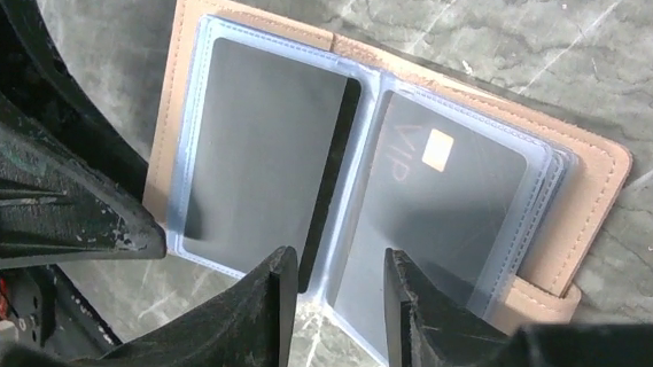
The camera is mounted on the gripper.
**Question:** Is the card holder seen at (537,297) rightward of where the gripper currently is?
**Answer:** Yes.

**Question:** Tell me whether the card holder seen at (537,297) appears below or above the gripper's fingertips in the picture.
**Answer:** Below.

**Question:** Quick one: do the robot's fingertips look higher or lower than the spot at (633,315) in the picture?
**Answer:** Higher.

